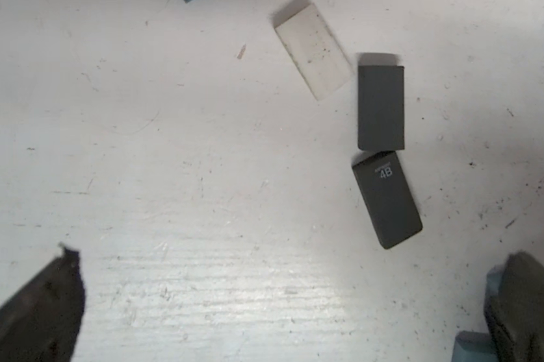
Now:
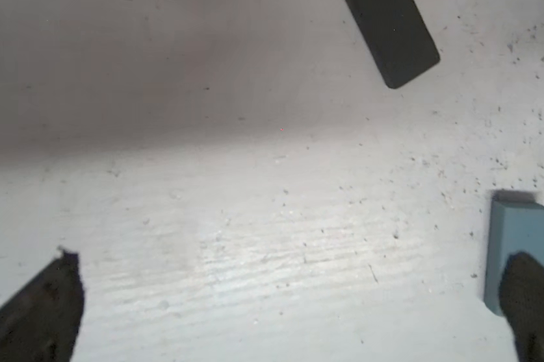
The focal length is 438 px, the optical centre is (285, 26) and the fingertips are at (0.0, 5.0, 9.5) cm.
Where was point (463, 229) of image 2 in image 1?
out of view
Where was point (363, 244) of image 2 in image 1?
out of view
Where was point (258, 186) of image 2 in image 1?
[272, 315]
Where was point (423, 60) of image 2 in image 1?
[409, 228]
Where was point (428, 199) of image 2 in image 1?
[404, 335]
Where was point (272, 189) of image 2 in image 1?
[283, 318]
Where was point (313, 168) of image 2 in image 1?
[316, 304]
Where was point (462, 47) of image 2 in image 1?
[442, 214]
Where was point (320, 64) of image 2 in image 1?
[329, 222]
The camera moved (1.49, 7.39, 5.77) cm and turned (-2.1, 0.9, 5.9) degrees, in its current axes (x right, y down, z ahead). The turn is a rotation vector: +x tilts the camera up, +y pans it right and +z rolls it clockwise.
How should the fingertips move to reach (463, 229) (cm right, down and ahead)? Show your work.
Same point in image 1: out of view, so can't triangulate
Depth ≈ 19.6 cm
Right of the camera ≈ 8.0 cm
Down from the camera ≈ 8.5 cm
Offset = (right, down, depth) - fingertips = (8.0, 8.5, 19.6) - (0.0, 5.0, 9.5) = (8.0, 3.5, 10.1) cm
Between the fingers? no
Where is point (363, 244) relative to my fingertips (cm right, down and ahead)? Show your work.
Same point in image 1: out of view, so can't triangulate
Depth ≈ 18.7 cm
Right of the camera ≈ 3.3 cm
Down from the camera ≈ 8.7 cm
Offset = (right, down, depth) - fingertips = (3.3, 8.7, 18.7) - (0.0, 5.0, 9.5) = (3.3, 3.7, 9.2) cm
Between the fingers? no
